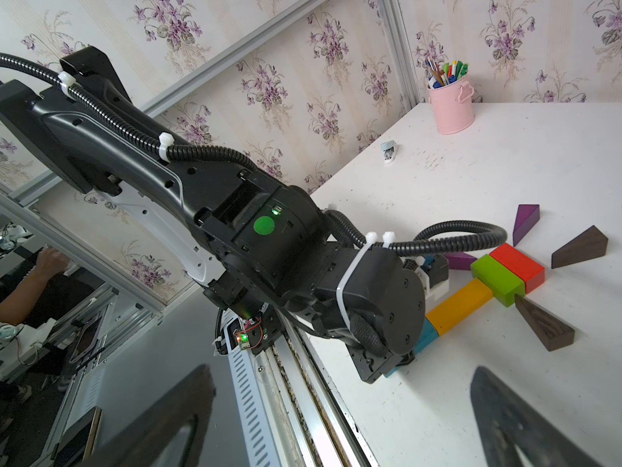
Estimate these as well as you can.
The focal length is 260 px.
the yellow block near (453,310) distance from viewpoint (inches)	14.1
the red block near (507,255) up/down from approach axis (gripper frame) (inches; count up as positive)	-3.9
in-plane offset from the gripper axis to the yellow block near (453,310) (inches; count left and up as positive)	[-6.2, -6.3]
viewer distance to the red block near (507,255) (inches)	14.1
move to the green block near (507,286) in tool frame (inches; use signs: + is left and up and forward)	[-8.5, -4.6, 8.2]
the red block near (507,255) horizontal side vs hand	right
